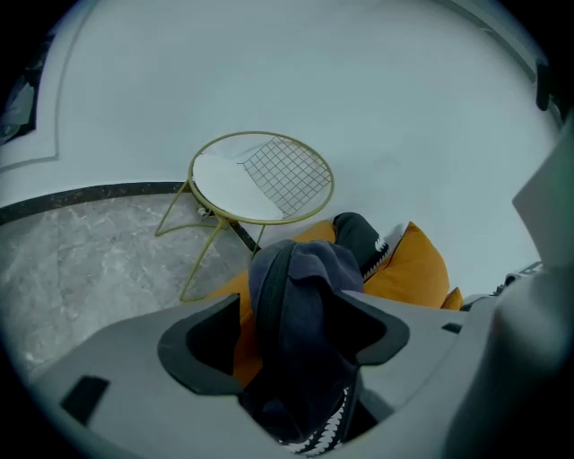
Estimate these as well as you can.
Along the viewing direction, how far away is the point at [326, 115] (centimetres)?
Around 52.2 cm

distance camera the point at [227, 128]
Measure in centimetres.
Around 69.6 cm

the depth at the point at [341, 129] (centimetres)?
Around 51.8 cm

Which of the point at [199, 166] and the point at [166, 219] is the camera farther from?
The point at [166, 219]

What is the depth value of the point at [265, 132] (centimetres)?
Around 60.9 cm

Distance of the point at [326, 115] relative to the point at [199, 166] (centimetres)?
Around 60.6 cm

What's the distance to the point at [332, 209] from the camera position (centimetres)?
Around 60.6 cm

